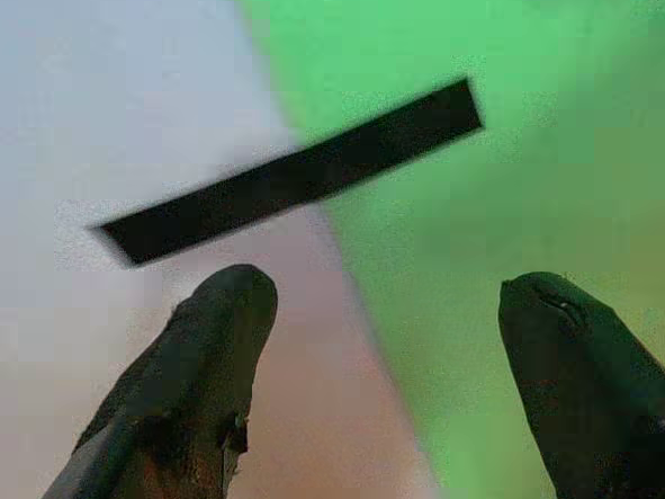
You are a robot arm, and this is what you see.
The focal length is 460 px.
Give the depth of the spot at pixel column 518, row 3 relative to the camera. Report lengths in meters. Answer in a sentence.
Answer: Its depth is about 0.107 meters.
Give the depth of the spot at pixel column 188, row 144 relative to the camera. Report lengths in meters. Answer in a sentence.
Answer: Its depth is about 0.112 meters.
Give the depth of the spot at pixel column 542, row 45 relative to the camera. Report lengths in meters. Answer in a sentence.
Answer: Its depth is about 0.113 meters.
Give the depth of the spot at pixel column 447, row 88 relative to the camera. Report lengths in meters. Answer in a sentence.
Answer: Its depth is about 0.113 meters.
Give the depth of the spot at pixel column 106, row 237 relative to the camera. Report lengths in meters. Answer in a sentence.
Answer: Its depth is about 0.121 meters.
